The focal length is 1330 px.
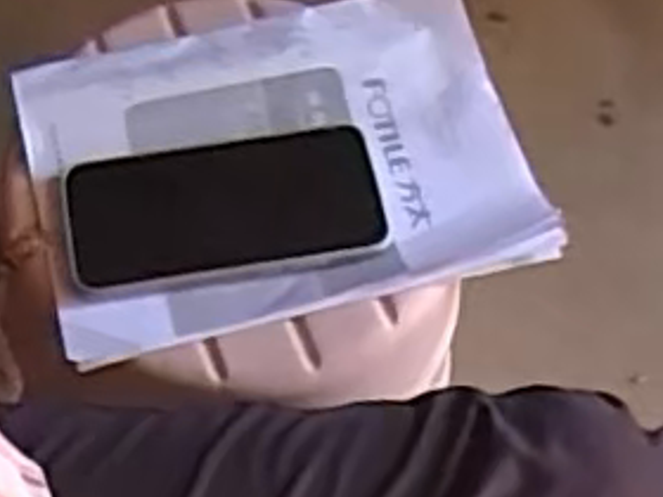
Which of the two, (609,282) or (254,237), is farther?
(609,282)

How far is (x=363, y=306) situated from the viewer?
2.245ft

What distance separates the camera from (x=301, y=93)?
2.423ft

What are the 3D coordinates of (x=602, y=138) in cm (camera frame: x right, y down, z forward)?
(21.1, -8.6, 106.2)

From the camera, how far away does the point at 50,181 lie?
714 millimetres

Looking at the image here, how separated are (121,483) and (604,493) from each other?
0.623 feet

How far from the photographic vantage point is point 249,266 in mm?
681

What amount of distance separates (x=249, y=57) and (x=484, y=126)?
0.136m

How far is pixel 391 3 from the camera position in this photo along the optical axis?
78.2cm

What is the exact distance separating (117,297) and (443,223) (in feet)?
0.573

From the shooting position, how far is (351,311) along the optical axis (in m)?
0.682

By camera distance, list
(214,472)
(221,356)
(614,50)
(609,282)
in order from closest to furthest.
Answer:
(214,472) < (221,356) < (609,282) < (614,50)

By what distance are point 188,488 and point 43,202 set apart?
0.259 m

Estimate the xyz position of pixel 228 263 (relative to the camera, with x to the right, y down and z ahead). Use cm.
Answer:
(-5.3, 0.8, 67.9)

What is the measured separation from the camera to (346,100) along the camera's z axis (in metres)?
0.744

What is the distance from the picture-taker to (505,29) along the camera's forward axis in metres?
1.092

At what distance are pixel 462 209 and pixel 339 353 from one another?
0.335 ft

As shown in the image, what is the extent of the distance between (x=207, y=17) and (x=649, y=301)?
0.410 metres

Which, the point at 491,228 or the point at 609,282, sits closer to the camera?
the point at 491,228

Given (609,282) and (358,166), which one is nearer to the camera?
(358,166)

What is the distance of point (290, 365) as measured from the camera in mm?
678

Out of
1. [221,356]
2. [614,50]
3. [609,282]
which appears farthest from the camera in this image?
[614,50]

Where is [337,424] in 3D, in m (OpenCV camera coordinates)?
(0.002, 0.072, 0.549)
